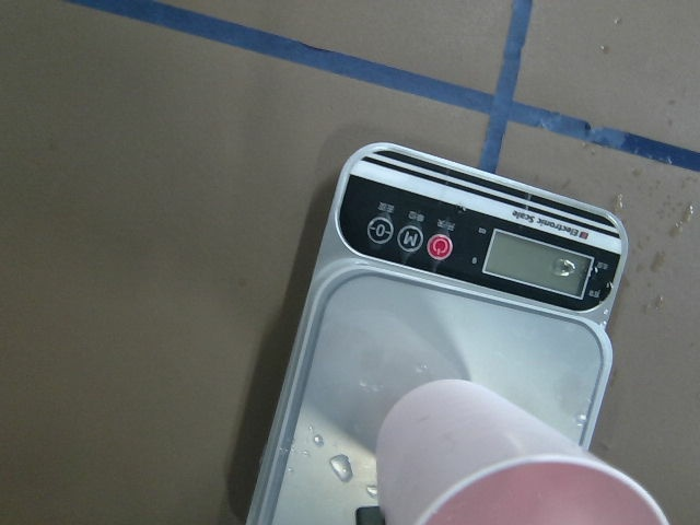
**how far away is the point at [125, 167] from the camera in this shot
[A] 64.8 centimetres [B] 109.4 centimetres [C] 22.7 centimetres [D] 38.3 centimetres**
C

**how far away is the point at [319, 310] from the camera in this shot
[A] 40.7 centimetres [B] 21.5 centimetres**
B

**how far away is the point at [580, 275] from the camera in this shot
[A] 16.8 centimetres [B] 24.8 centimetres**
B

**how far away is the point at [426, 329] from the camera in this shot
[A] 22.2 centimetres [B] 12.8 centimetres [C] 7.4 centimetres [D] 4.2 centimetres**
A

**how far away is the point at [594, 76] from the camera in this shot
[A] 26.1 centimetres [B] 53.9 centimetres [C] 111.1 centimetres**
A

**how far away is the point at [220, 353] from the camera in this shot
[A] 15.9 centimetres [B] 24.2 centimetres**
B

